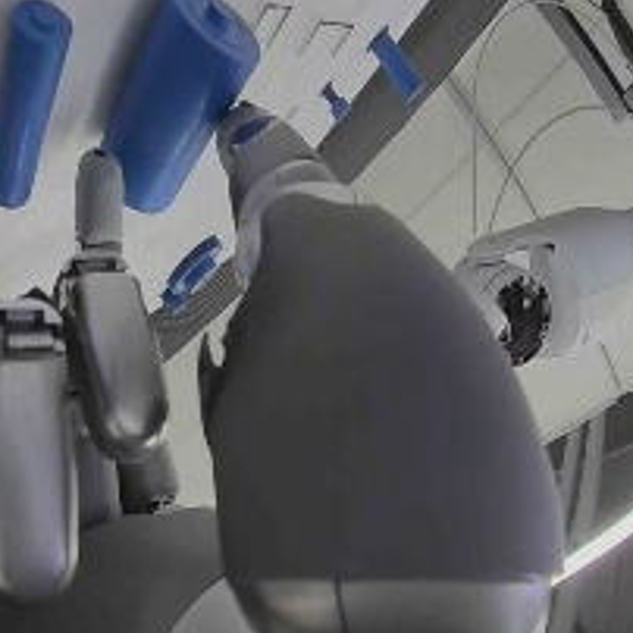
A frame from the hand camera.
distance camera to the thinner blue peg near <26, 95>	0.07 m
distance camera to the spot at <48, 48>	0.07 m
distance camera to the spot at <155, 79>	0.10 m
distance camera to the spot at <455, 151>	1.86 m
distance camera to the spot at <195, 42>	0.10 m
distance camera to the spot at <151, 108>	0.11 m
